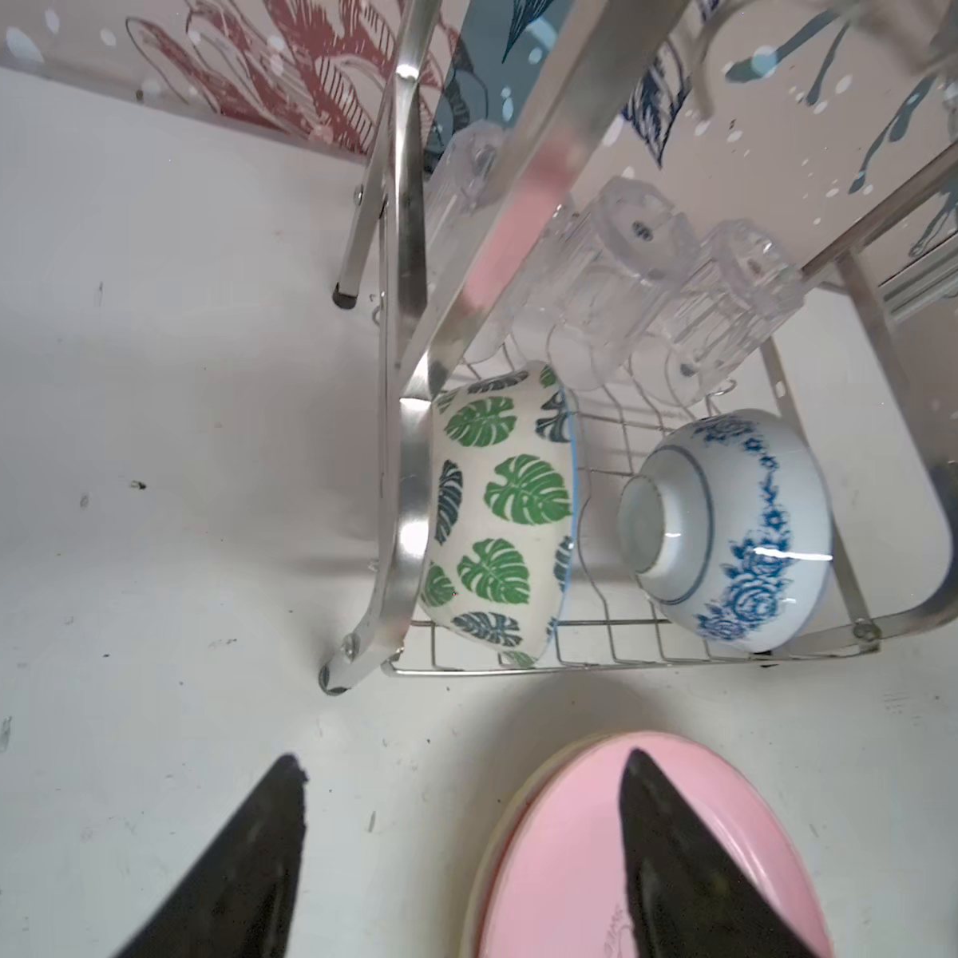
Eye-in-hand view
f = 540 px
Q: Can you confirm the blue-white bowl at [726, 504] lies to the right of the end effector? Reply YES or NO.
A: YES.
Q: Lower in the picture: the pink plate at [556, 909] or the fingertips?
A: The pink plate at [556, 909] is lower in the picture.
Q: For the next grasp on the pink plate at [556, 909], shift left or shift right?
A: It's right for the pink plate at [556, 909].
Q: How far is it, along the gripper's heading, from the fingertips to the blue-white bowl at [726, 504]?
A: 15.1 cm.
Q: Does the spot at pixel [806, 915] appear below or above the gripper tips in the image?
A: The spot at pixel [806, 915] appears below the gripper tips in the image.
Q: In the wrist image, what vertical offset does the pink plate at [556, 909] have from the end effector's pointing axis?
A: Roughly 19.8 cm down.
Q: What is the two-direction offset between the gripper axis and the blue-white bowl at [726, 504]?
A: You'd move 12.5 cm right and 3.7 cm down.
